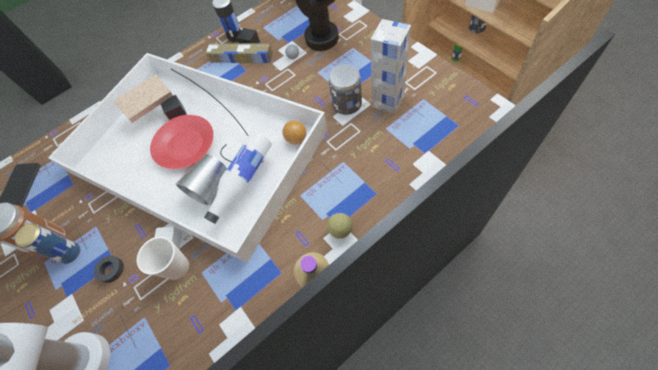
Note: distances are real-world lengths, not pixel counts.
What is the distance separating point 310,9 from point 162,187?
0.61 m

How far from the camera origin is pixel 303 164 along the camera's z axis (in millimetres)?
935

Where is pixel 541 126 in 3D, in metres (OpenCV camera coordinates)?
(0.468, -0.129, 0.823)

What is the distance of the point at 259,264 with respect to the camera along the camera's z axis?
0.84m

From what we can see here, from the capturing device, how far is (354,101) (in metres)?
0.97

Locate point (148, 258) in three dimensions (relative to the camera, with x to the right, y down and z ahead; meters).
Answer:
(-0.390, 0.158, 0.809)

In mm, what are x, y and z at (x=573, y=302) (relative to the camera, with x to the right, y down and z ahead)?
(931, 448, 1420)

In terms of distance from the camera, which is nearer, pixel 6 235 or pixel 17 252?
pixel 6 235

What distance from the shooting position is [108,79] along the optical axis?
230.8cm

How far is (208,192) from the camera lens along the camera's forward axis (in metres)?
0.88

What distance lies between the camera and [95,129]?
41.29 inches

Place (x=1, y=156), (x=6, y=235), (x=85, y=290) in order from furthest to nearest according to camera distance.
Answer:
(x=1, y=156), (x=85, y=290), (x=6, y=235)

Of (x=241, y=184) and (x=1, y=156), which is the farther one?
(x=1, y=156)

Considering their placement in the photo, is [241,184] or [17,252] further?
[17,252]

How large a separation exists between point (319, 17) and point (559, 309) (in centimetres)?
135.4

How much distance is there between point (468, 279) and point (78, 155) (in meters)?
1.42

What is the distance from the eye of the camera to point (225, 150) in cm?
100.1

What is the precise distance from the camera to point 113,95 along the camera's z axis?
3.478ft

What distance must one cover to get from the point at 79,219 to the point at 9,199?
226 mm

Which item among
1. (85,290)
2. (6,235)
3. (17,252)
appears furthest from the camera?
(17,252)

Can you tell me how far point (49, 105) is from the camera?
2.26 m

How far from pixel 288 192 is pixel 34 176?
72.3cm

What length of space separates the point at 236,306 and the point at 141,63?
0.78m
